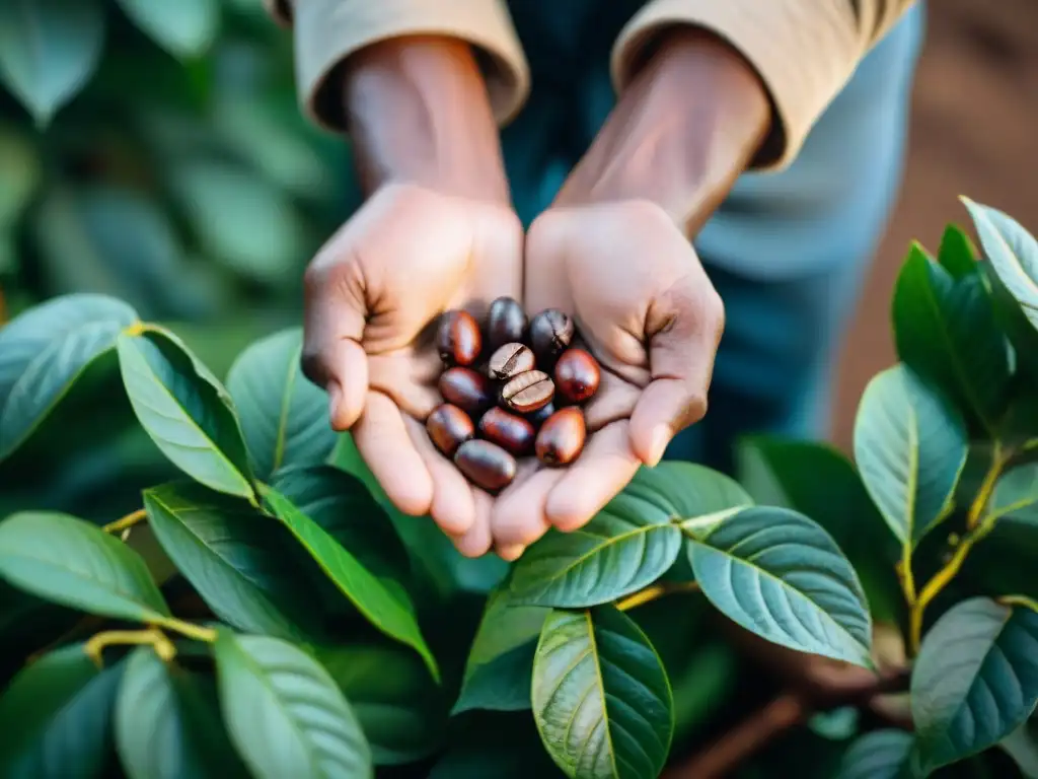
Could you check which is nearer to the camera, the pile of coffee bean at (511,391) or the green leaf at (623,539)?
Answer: The green leaf
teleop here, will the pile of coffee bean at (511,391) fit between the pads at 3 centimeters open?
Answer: No
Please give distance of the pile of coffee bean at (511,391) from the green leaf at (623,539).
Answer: 14.3 centimeters
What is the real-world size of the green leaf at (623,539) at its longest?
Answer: 9.7 centimeters
